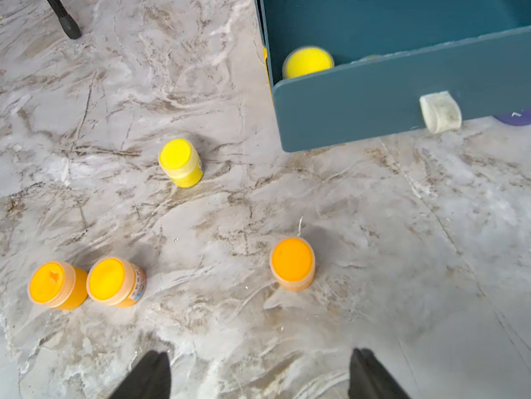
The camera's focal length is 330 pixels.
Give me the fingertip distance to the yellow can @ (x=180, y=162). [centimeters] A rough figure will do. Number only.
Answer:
21
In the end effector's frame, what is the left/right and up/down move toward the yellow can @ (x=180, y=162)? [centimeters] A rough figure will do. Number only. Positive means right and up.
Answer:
-7, -3
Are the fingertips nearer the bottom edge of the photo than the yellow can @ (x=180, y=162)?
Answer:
yes
